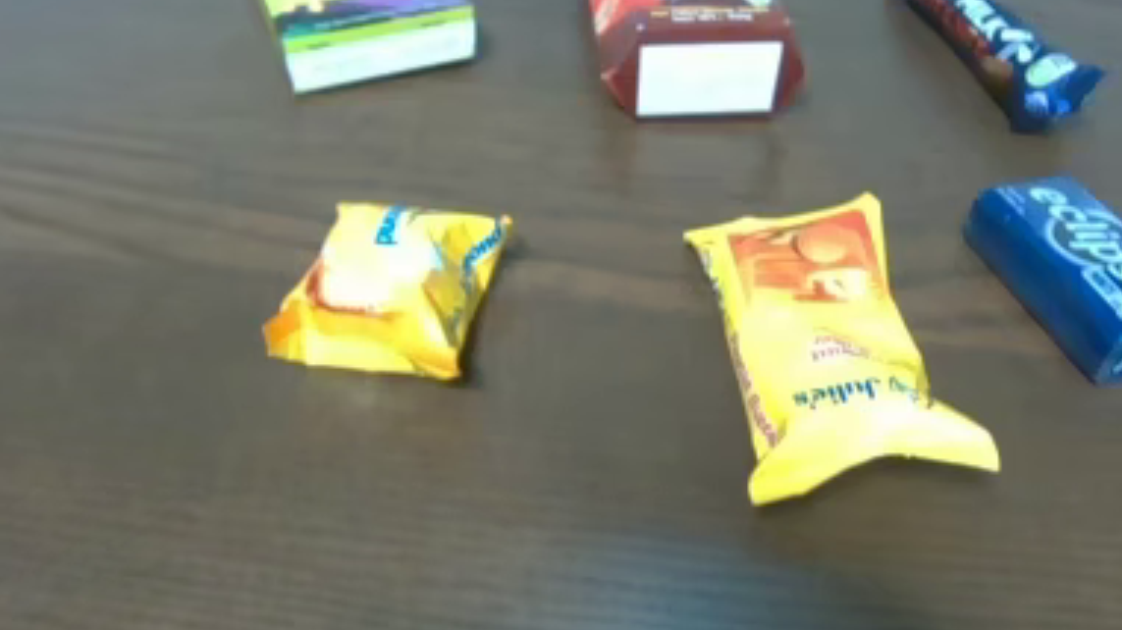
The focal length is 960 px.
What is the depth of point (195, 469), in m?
0.267
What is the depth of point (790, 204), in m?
0.352
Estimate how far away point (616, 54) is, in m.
0.369
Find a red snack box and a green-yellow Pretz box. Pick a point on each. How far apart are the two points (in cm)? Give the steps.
Red snack box: at (699, 48), depth ≈ 36.0 cm
Green-yellow Pretz box: at (372, 16), depth ≈ 37.8 cm
Offset across the image ≈ 12.9 cm
Depth offset = 37.8 − 36.0 = 1.8 cm
Distance = √(offset across the image² + depth offset²) = √(12.9² + 1.8²) = 13.0 cm
